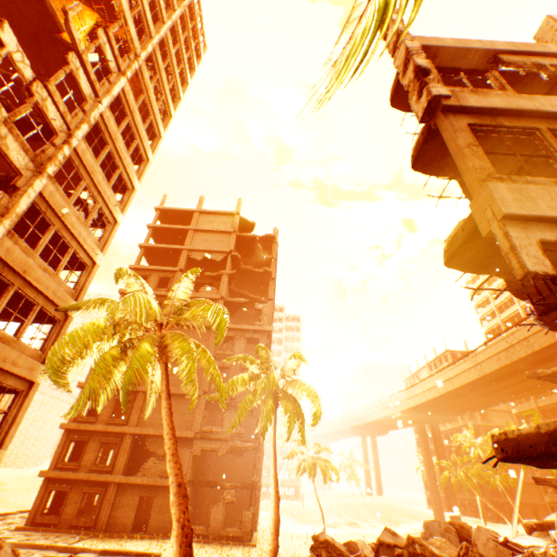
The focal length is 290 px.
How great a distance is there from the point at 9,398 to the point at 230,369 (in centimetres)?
6452

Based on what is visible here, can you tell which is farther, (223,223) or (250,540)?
(223,223)

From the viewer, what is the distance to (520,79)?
8053mm

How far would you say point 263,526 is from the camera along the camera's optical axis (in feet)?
86.3

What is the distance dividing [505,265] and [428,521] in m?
15.2

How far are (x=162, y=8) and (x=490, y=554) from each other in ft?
122

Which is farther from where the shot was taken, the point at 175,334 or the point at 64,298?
the point at 64,298

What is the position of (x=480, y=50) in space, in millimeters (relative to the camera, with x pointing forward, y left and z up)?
(7485, -5124, 5771)

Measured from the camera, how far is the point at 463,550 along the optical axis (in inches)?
348

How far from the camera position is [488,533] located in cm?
1383

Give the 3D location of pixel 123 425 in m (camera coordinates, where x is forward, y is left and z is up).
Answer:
(22.43, 12.25, -11.66)

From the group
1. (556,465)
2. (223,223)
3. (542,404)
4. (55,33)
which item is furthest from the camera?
(542,404)

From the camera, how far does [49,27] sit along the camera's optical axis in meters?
14.0

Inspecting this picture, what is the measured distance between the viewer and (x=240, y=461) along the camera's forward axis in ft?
97.7

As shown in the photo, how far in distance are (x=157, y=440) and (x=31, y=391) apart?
1349cm

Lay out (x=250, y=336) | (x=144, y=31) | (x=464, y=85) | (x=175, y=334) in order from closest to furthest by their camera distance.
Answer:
(x=464, y=85) → (x=175, y=334) → (x=144, y=31) → (x=250, y=336)

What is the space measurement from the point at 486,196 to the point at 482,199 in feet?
0.25

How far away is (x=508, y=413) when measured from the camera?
60389 millimetres

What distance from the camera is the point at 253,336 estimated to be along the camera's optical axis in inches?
1066

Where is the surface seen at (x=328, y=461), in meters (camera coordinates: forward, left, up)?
(30.87, -5.32, -19.79)

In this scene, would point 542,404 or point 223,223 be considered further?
point 542,404

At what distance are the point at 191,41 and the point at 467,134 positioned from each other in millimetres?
30977

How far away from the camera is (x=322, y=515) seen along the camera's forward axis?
28.1 meters
